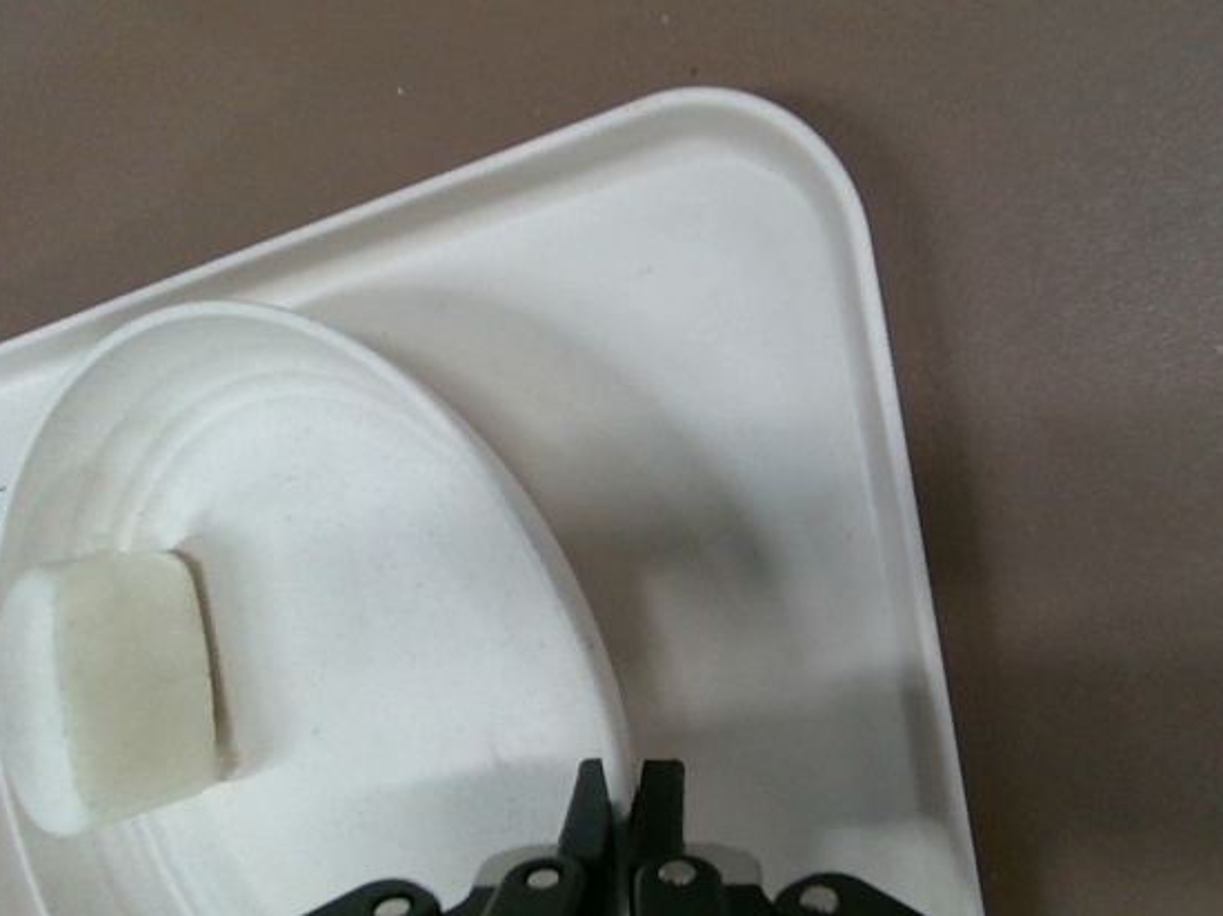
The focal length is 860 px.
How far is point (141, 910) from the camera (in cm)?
21.7
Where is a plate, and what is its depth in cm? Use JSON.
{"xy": [374, 603], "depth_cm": 18.7}
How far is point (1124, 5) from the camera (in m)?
0.13
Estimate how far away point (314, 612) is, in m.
0.20
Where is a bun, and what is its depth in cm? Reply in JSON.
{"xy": [105, 694], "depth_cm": 19.0}
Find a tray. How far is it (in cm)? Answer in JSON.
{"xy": [750, 383], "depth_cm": 16.6}
